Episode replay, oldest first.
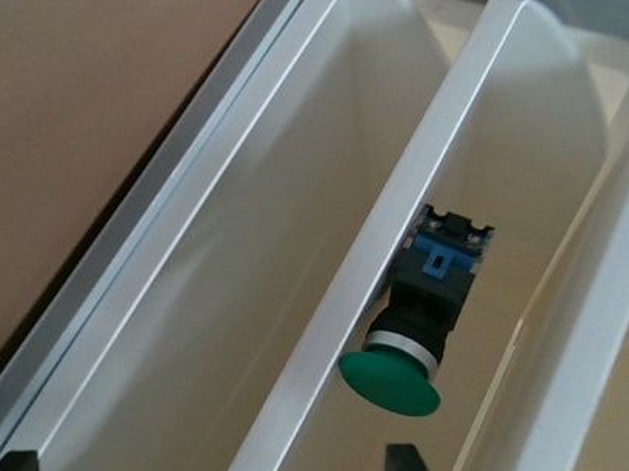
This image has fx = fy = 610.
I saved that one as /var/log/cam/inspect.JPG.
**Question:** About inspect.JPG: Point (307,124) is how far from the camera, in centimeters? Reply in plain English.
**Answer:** It's about 25.0 cm away.

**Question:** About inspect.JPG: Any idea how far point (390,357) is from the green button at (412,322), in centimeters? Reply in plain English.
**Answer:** The distance is about 1.5 cm.

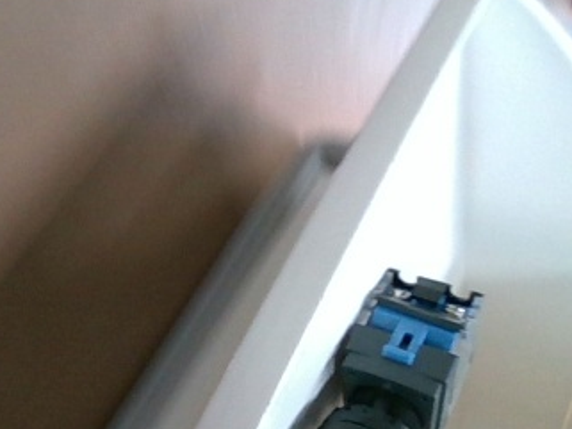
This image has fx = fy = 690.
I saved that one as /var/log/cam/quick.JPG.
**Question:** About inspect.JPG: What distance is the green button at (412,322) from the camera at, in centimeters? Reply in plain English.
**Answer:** It's about 19.4 cm away.

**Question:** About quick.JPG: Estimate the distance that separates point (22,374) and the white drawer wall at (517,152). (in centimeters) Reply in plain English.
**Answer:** About 18.4 cm apart.

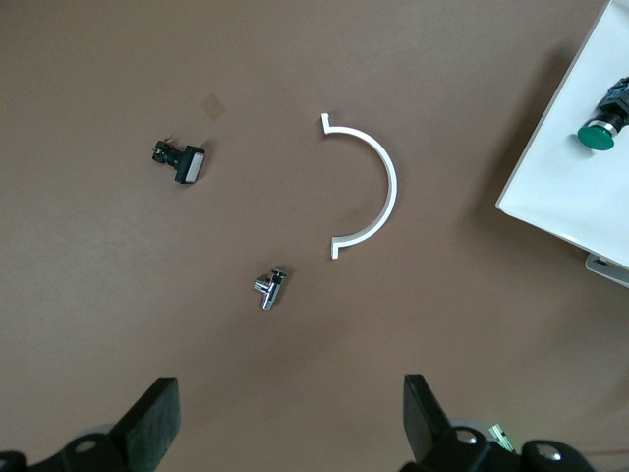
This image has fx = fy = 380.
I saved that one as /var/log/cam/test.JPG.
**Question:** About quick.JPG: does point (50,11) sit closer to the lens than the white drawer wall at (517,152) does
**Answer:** yes

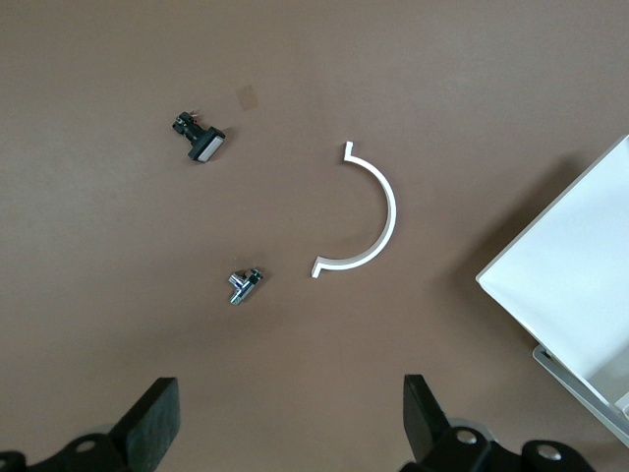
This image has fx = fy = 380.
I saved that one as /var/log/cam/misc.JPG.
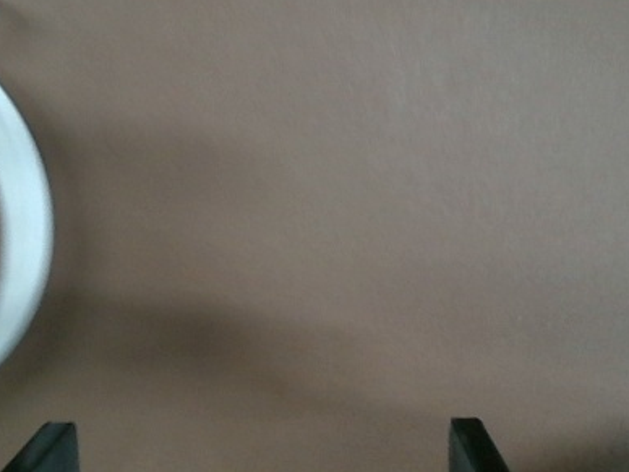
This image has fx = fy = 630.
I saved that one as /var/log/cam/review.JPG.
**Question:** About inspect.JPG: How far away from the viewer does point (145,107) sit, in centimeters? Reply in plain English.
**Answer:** I'd say 19.8 cm.

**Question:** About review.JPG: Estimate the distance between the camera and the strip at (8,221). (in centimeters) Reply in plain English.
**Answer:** 20.5 cm.

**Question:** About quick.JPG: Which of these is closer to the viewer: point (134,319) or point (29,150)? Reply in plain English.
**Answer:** Closer: point (29,150)

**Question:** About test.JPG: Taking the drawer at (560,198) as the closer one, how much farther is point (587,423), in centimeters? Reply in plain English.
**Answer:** 14.5 cm farther.

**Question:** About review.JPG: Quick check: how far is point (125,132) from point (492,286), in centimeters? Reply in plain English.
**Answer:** 15.0 cm or so.

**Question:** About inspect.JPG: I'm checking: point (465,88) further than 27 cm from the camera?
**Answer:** no

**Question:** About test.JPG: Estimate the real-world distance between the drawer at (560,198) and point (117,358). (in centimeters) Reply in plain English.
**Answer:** Straight line: 65.5 cm.

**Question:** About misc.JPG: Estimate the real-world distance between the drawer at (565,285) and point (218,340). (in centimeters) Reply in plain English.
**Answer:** Best guess: 48.8 cm.

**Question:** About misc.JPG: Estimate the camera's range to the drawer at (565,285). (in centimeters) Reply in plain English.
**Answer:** I'd estimate 48.6 cm.

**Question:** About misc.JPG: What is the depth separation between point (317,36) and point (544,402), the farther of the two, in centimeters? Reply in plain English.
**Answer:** Point (544,402) sits 11.0 cm further back.

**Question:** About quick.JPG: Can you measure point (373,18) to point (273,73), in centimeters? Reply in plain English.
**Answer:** Roughly 9.1 cm in a straight line.

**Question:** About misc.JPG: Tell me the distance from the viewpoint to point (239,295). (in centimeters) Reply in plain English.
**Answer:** Roughly 54.9 cm from the viewpoint.

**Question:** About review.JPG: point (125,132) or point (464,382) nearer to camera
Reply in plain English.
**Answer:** Point (125,132) is in front.

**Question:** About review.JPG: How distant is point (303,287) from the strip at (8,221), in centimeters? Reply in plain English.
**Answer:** Around 10.5 cm.

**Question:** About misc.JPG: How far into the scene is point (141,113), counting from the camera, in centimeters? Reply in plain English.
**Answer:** It's about 51.2 cm away.

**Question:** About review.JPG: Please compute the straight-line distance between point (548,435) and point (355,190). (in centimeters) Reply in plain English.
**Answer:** Close to 13.3 cm.

